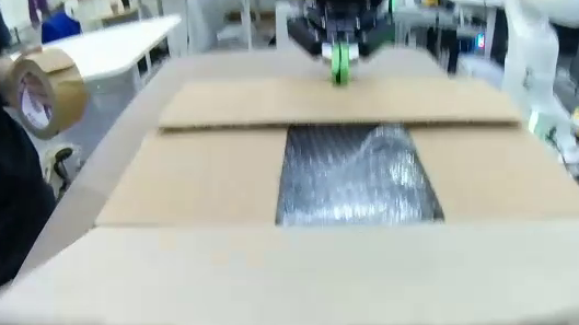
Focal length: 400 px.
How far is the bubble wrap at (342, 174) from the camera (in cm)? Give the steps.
True size ≈ 10.4 cm
Edge pixels: (281, 176), (425, 172)
Size in pixels = √((425 − 281)² + (176 − 172)²) = 144 px
Distance from the camera = focal length × true size ÷ size in pixels = 400 × 10.4 ÷ 144 = 28.9 cm
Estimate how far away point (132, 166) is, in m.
0.284
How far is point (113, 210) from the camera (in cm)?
24.1
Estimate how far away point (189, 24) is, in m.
3.206
